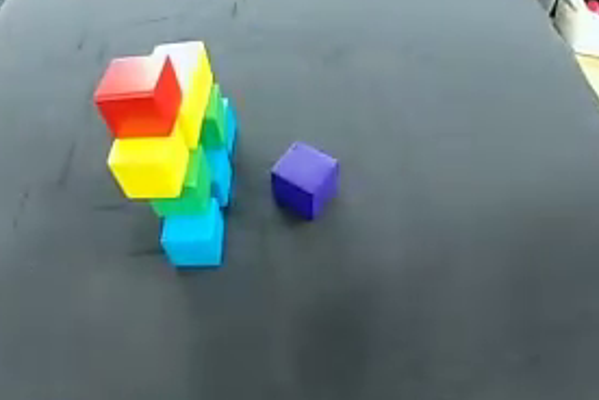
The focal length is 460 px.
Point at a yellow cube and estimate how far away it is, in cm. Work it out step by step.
Pixel: (148, 168)
Endpoints: (115, 173), (188, 162)
Apparent size = √((188 − 115)² + (173 − 162)²) = 74 px
Physical size ≈ 3.7 cm
Distance = focal length × physical size ÷ apparent size = 460 × 3.7 ÷ 74 = 23.0 cm
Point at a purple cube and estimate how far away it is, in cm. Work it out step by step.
Pixel: (302, 175)
Endpoints: (288, 210), (318, 150)
Apparent size = √((318 − 288)² + (210 − 150)²) = 67 px
Physical size ≈ 4.2 cm
Distance = focal length × physical size ÷ apparent size = 460 × 4.2 ÷ 67 = 28.8 cm
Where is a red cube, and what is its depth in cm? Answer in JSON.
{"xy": [137, 92], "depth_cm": 19.2}
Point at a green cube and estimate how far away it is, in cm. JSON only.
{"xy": [192, 201], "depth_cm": 24.8}
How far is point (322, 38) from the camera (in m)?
0.374
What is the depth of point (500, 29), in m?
0.362
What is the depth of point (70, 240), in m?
0.304
